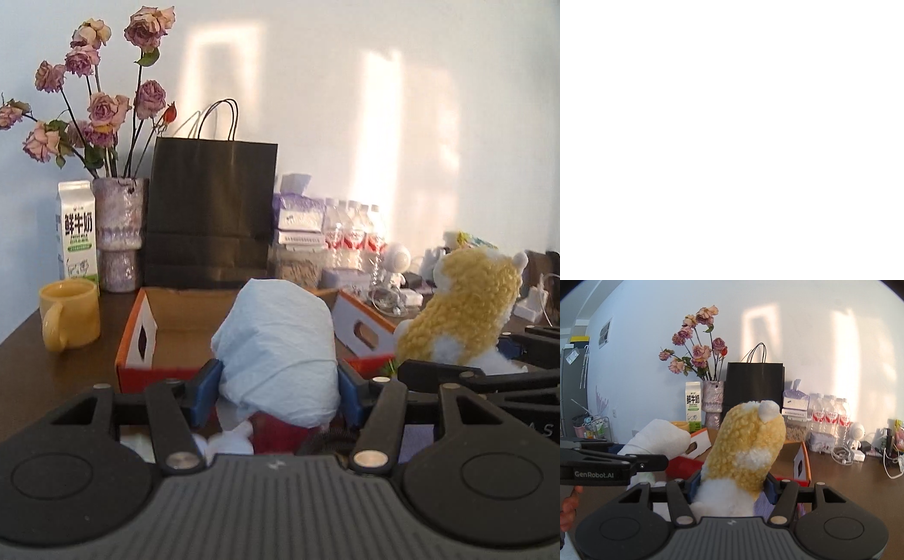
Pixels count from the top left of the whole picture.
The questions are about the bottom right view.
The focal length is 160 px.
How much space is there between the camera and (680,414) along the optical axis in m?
0.97

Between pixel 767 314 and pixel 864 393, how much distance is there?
596 millimetres

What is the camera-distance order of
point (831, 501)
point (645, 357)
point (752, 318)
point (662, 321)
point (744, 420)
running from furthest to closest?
point (645, 357)
point (662, 321)
point (752, 318)
point (744, 420)
point (831, 501)

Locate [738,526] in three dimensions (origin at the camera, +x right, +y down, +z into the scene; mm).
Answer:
(2, 33, 52)

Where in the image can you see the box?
(802, 463)

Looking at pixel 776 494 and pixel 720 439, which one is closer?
pixel 776 494

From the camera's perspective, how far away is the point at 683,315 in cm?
78.0

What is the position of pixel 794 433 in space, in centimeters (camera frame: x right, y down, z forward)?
(24.5, -0.8, 60.7)

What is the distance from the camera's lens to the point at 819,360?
0.58 metres

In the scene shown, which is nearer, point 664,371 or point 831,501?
point 831,501

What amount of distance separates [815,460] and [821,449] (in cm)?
8.8

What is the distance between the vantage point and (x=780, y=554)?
0.04 metres

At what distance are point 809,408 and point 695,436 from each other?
19.79 inches

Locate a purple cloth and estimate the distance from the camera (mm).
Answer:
[761,506], 227 mm

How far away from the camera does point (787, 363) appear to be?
649mm

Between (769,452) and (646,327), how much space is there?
4.536 ft

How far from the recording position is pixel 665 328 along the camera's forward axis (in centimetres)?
85.6

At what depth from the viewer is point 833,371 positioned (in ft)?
1.87

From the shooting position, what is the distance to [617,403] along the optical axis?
1285 mm
